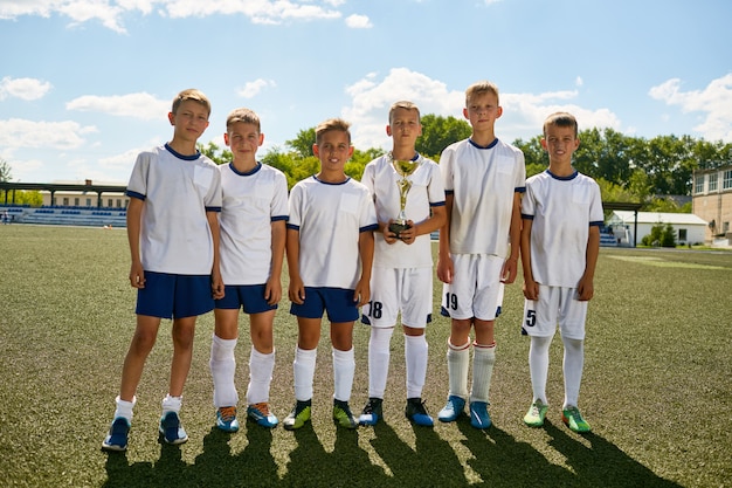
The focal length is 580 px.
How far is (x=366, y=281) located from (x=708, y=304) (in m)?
9.02

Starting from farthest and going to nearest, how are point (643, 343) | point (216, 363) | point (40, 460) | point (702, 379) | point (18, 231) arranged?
point (18, 231) > point (643, 343) > point (702, 379) > point (216, 363) > point (40, 460)

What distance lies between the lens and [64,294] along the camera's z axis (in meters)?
9.13

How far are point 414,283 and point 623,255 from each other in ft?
91.2

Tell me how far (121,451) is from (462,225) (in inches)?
103

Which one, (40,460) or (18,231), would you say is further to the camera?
(18,231)

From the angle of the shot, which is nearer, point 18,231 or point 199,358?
point 199,358

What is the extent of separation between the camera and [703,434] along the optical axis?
3896 mm

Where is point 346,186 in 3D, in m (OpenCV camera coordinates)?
(-0.13, -0.39, 3.94)

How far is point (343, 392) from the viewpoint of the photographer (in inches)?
155

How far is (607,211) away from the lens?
60.2 metres

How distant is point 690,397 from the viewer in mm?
4789

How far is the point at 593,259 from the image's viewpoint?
4184 mm

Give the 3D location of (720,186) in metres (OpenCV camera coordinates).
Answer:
(38.60, -6.23, 62.56)

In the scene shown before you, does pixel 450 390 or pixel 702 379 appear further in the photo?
pixel 702 379

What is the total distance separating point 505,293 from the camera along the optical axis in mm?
11336

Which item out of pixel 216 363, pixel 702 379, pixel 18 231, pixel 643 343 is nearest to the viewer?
pixel 216 363

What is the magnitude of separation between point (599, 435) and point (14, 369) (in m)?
4.66

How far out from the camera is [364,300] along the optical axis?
12.8 ft

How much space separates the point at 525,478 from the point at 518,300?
7.45 m

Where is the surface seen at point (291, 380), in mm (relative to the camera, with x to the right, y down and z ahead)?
(-634, 1169, 4914)

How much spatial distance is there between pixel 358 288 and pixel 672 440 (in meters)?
2.30

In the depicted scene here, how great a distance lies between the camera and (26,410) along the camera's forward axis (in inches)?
153
